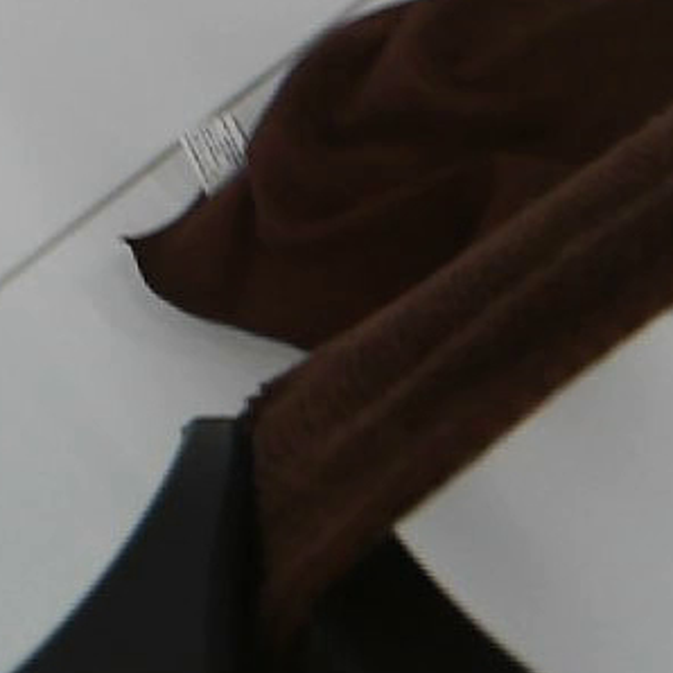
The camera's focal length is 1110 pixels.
- the small white tag at pixel <213, 150> aperture needed (inches): 1.1
- the small white tag at pixel <213, 150> distance from viewpoint (inches): 19.9
